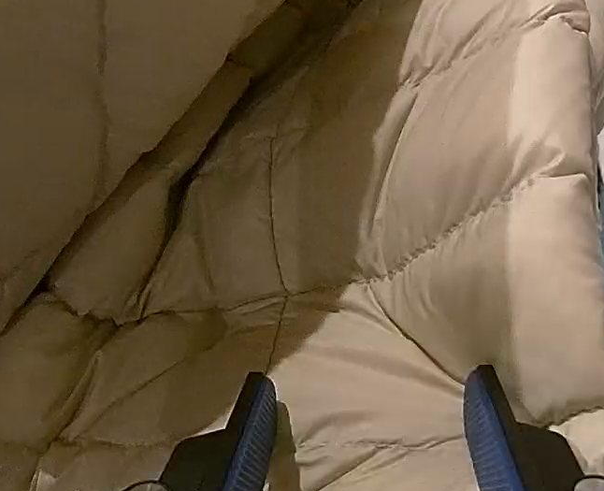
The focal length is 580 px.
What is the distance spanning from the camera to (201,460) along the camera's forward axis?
0.090 meters

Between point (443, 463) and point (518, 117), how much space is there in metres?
0.076

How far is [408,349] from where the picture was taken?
0.132 m

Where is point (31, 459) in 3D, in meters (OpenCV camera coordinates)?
(-0.086, 0.066, 0.156)

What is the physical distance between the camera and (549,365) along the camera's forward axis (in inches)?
3.92

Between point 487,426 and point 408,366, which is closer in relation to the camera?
point 487,426

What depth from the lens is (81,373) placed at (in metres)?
0.160

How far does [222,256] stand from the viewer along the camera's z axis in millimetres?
161

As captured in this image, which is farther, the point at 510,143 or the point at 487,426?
the point at 510,143

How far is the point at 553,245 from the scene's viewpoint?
0.102m

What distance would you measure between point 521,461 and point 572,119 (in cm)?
7.2

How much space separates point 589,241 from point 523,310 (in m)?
0.019

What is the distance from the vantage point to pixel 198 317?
16.6cm

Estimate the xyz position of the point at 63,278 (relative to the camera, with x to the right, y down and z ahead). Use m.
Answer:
(-0.066, 0.009, 0.149)

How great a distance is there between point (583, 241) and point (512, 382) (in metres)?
0.031

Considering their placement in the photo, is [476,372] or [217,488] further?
[476,372]

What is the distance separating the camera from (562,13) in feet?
0.396
